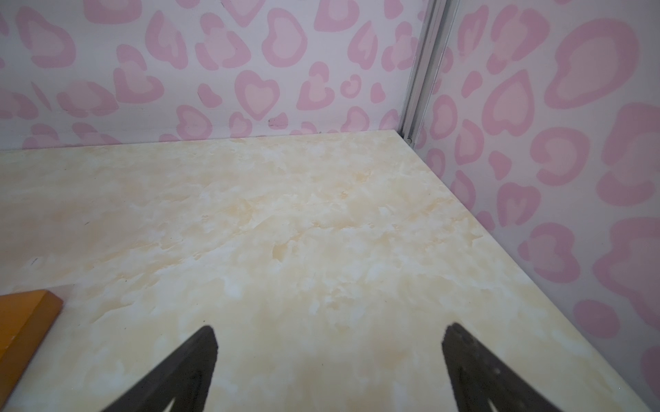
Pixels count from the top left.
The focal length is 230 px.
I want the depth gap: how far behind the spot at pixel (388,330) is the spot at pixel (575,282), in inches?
~2.3 inches
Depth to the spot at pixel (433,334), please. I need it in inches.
~7.3 inches
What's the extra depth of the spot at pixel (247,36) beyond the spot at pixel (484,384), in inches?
~10.9 inches
